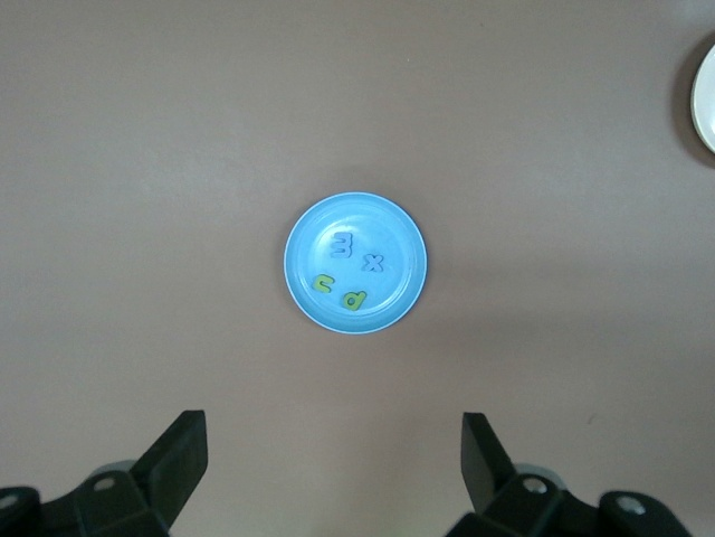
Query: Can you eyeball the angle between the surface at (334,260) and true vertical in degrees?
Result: 90
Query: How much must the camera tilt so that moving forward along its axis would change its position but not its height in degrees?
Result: 83
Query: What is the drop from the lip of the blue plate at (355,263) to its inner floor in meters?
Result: 0.02
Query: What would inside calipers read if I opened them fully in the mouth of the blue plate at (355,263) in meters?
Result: 0.19
